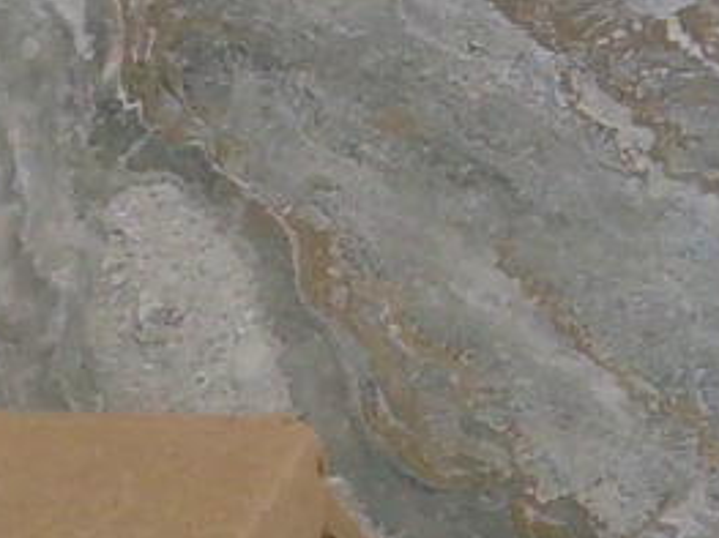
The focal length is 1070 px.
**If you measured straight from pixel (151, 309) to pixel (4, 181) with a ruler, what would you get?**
6.5 cm

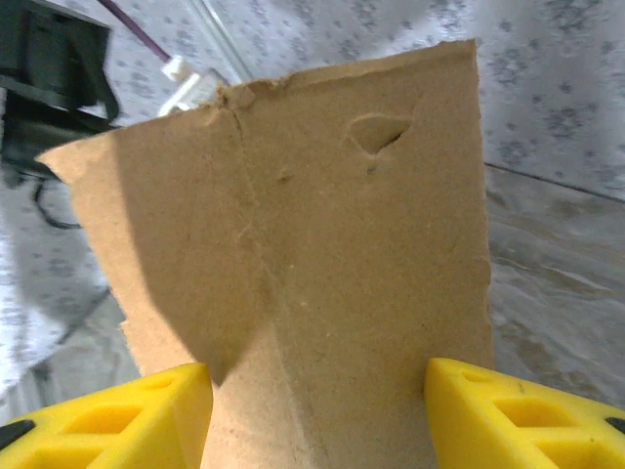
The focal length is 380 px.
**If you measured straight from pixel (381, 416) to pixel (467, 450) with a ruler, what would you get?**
3.3 cm

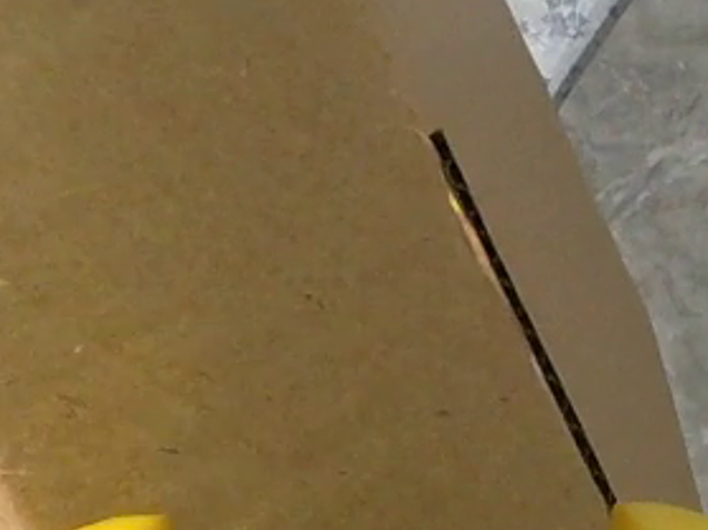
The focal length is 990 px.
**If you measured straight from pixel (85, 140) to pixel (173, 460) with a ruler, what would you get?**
3.4 cm

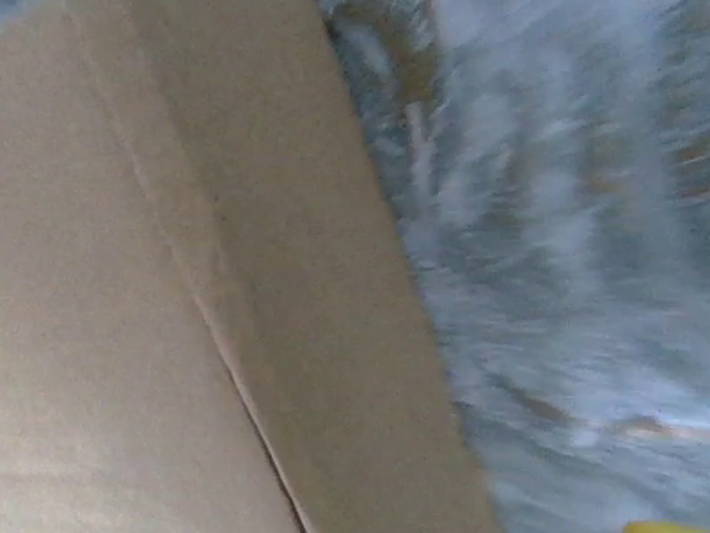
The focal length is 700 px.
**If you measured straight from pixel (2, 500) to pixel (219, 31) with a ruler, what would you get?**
12.6 cm

